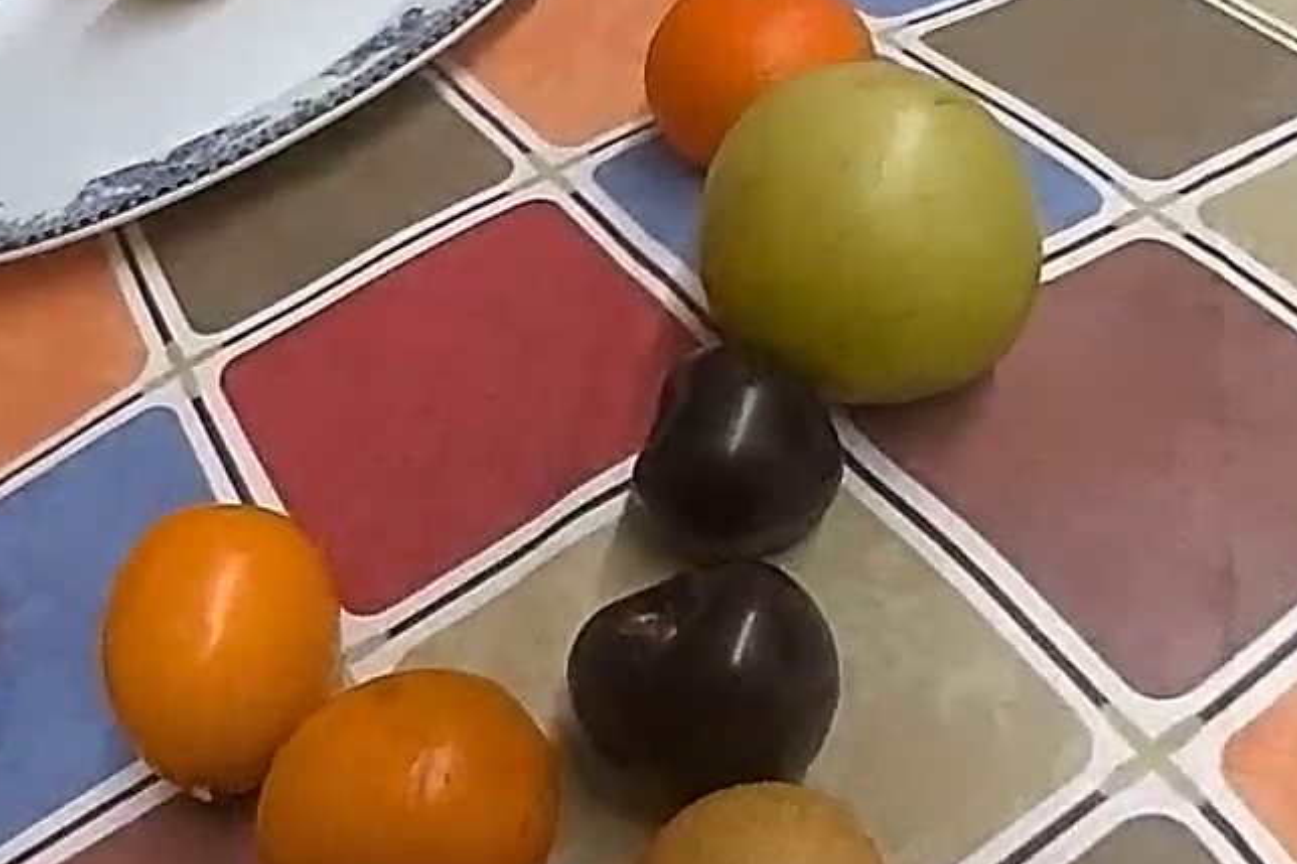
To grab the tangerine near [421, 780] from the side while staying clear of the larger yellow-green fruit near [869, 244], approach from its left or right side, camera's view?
left
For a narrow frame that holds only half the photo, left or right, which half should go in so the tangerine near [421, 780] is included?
left
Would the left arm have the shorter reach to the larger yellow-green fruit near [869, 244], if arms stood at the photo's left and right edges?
no
